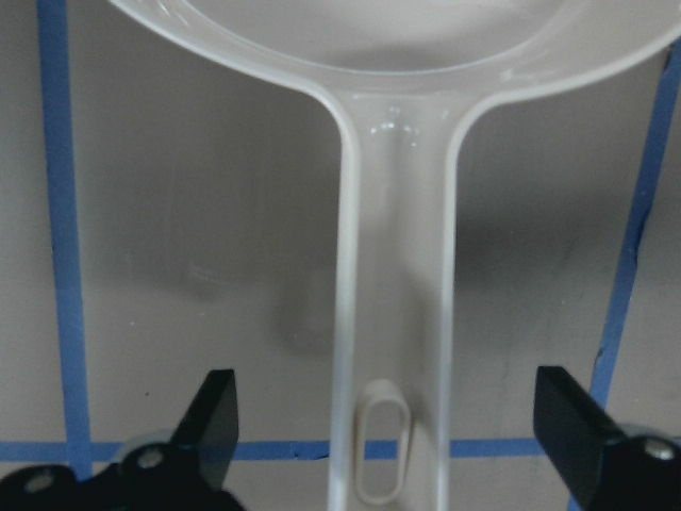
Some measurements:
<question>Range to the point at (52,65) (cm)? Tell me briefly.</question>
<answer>The point at (52,65) is at a depth of 18 cm.</answer>
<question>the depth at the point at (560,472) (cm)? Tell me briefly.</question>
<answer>Measured from the camera, the point at (560,472) is 13 cm away.</answer>
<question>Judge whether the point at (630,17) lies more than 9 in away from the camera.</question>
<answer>no</answer>
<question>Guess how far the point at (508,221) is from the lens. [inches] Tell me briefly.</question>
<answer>The estimated depth of the point at (508,221) from the camera is 8 in.</answer>
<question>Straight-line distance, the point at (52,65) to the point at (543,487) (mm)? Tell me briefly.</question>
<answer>distance from the point at (52,65) to the point at (543,487) is roughly 282 mm</answer>
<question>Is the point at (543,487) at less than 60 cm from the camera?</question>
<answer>yes</answer>
